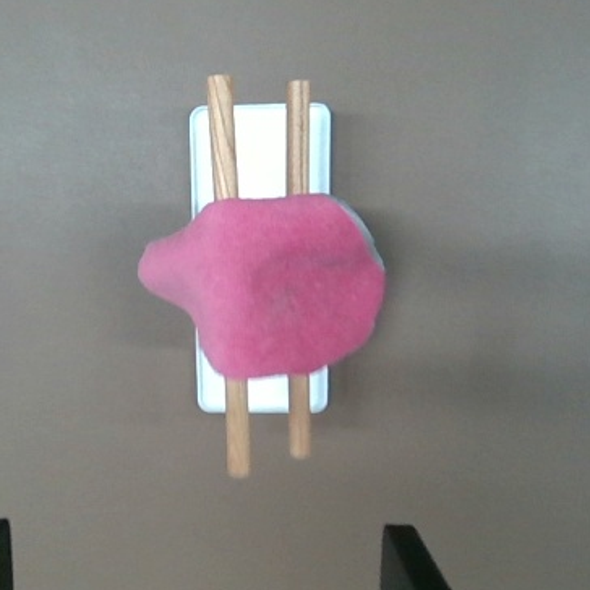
Lining my fingers up with the cloth at (269, 303) takes a sideways move of 2.9 centimeters to the right.
The horizontal offset in the image from the tool tip to the chopsticks at (237, 428) is 0.9 centimeters to the right.
Along the tool axis, the cloth at (269, 303) sits beyond the tool tip by 21.9 centimeters.
Moving straight along its axis, the tool tip reaches the level of the chopsticks at (237, 428) after 22.9 centimeters.
